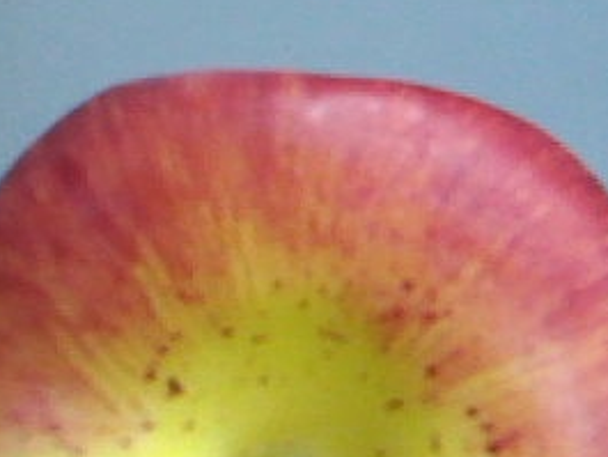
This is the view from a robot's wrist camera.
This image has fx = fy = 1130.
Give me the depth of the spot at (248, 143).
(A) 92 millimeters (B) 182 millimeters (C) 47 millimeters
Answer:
A
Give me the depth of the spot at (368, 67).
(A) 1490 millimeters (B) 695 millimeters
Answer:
A
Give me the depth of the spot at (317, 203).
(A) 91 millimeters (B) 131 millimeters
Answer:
A
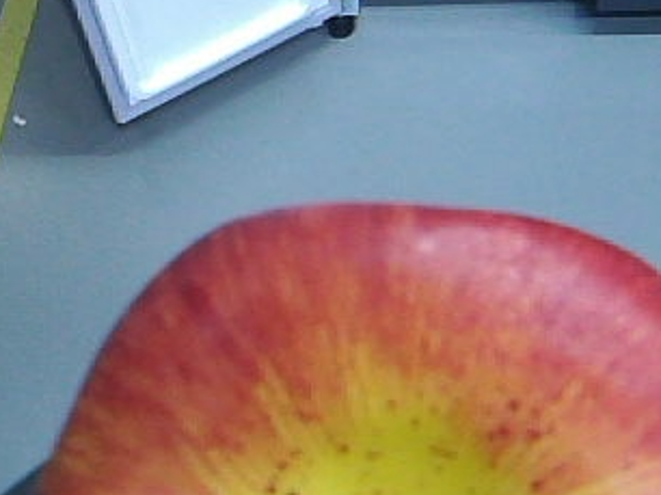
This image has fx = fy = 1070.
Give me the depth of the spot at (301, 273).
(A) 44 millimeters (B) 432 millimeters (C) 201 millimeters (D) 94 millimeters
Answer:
D
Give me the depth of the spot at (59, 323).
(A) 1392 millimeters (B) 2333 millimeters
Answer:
A
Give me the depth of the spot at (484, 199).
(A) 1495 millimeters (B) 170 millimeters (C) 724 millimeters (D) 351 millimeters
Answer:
A
